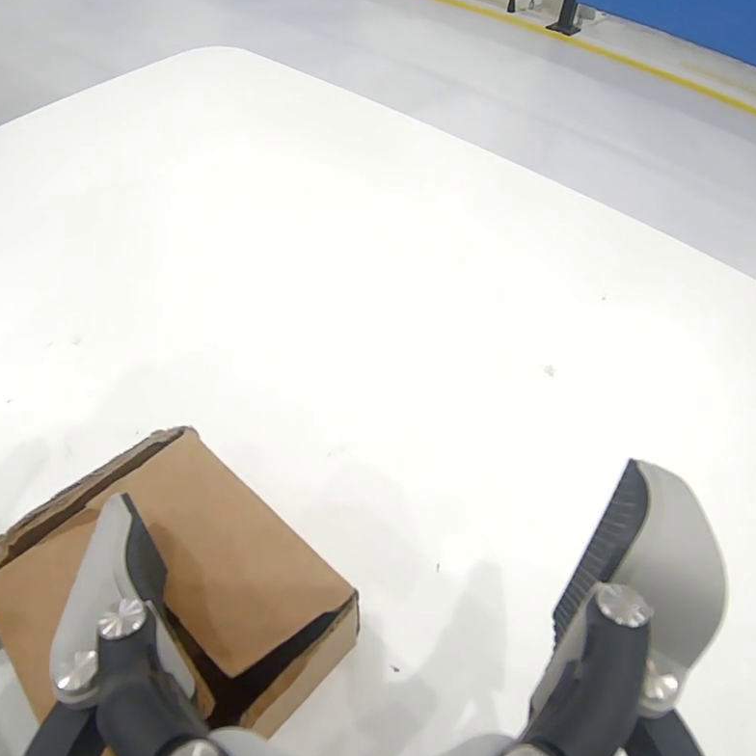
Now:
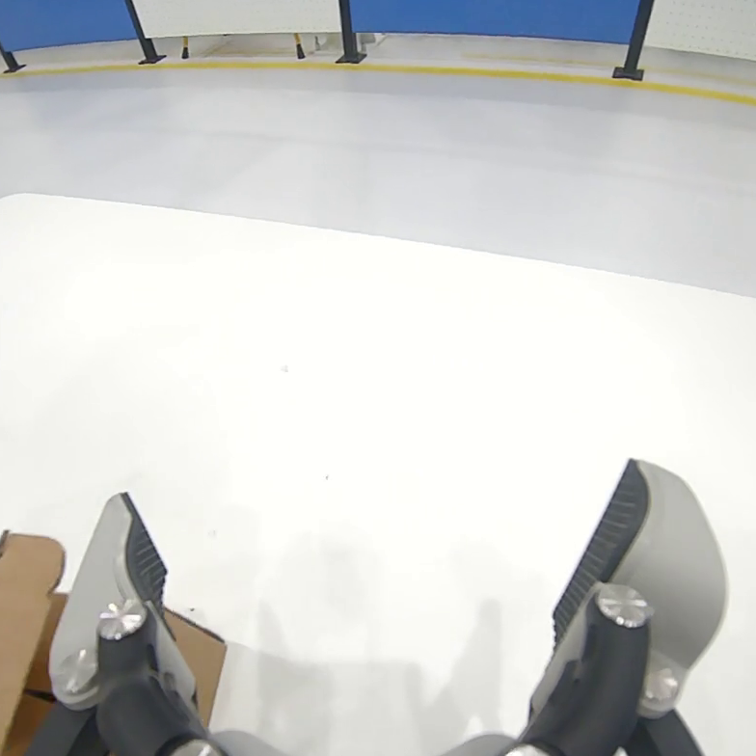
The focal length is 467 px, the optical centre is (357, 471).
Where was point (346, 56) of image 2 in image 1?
[559, 24]
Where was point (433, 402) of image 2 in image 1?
[742, 483]
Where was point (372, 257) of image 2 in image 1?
[667, 262]
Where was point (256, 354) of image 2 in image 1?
[510, 335]
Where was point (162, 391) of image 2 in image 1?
[384, 341]
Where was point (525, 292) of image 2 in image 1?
out of view
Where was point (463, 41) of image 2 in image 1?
[687, 49]
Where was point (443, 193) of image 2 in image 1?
[622, 203]
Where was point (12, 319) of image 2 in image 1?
[204, 187]
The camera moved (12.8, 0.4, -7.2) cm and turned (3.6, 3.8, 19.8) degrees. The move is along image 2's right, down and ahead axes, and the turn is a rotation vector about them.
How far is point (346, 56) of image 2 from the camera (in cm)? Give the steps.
In image 1: (559, 24)
Lens distortion: too large to triangulate
Estimated depth ≈ 270.4 cm
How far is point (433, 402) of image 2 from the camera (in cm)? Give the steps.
In image 1: (742, 483)
Lens distortion: small
Corrected for the turn = (742, 483) rotated by (-3.6, -3.8, -19.8) degrees = (679, 391)
Disparity in x = 679 - 433 = 246 px
Pixels from centre = 679 - 357 = 322 px
Depth = (focal length · move right - pixels from centre · move ahead) / disparity = (467 · 12.8 - 322 · (-7.2)) / 246 = (5977.6 - (-2318.4)) / 246 = 8296 / 246 = 33.7 cm
